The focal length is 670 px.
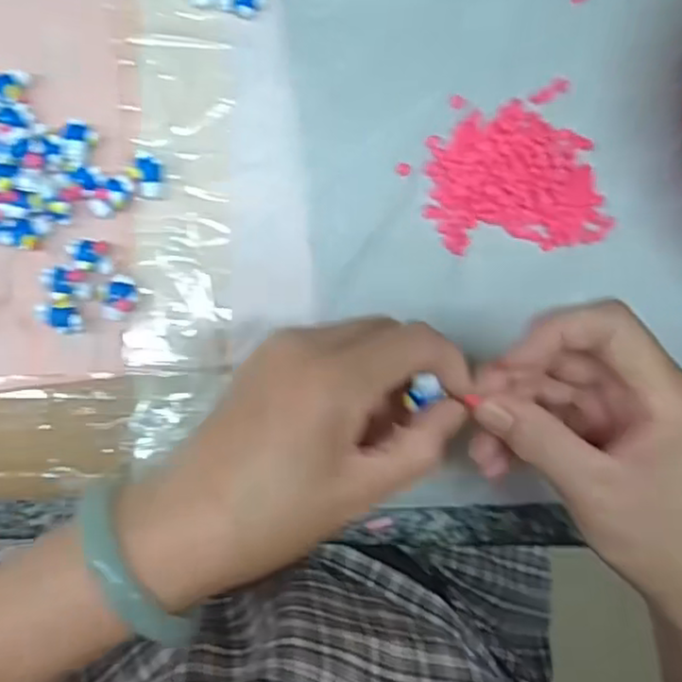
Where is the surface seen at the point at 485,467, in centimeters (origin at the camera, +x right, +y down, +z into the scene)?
(6.0, 5.3, 28.6)

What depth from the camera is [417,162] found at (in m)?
0.350

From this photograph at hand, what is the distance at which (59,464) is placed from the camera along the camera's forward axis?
0.310m

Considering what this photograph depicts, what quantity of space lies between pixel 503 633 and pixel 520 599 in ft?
0.083

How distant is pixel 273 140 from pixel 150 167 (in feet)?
0.206

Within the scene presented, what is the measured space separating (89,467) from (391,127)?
0.226 meters

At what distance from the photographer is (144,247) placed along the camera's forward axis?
31.9cm

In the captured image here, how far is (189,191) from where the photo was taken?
326 millimetres

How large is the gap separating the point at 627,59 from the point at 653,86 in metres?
0.020

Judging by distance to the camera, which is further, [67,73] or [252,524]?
[67,73]

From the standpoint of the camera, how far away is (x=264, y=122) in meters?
0.335

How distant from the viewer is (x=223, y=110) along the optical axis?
0.331 meters

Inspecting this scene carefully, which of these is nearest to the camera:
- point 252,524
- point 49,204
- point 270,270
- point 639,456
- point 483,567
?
point 252,524

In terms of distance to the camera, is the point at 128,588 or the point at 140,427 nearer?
the point at 128,588

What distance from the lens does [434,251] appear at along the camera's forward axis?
35.2cm

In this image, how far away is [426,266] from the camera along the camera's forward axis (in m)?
0.351

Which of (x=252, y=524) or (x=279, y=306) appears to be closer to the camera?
(x=252, y=524)

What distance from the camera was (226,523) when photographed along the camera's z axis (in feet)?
0.734

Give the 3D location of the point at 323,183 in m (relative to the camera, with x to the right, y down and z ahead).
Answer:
(-0.009, -0.079, 0.341)

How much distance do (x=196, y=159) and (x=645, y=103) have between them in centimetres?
24.1

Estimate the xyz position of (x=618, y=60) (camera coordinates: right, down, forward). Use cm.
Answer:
(14.9, -15.1, 37.9)

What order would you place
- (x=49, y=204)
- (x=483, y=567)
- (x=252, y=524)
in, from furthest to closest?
(x=483, y=567)
(x=49, y=204)
(x=252, y=524)

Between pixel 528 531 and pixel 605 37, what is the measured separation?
0.889 ft
